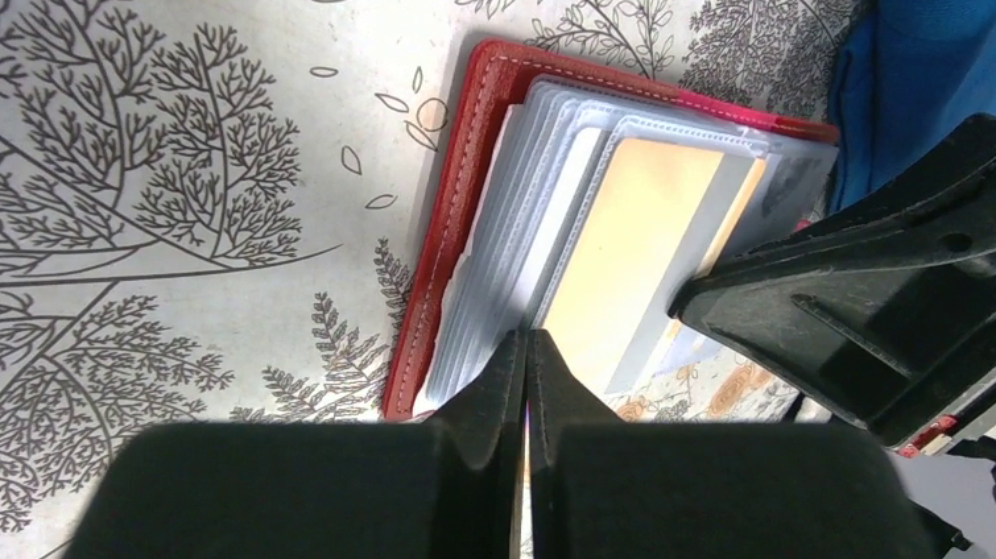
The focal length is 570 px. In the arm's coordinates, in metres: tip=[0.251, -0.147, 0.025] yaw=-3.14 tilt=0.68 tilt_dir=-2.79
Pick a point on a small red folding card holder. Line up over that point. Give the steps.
Small red folding card holder: at (504, 63)
Where the gripper would land: (492, 298)
Offset right in the image ≈ 0.004 m
Offset up in the image ≈ 0.067 m
Image right, in the arm's axes = (cos(yaw), sin(yaw)) = (cos(-3.14), sin(-3.14)) = (-1.000, -0.002)
Image up, in the arm's axes = (-sin(yaw), cos(yaw)) = (0.002, -1.000)
Move = offset right × image right + offset up × image up = 0.004 × (-1.000, -0.002) + 0.067 × (0.002, -1.000) = (-0.004, -0.067) m
Target = tip + move = (0.251, -0.147) + (-0.004, -0.067) = (0.247, -0.214) m
Length of the move = √((-0.004)² + (-0.067)²) = 0.067 m
Already lined up (within 0.02 m)? 0.067 ≥ 0.02, so no
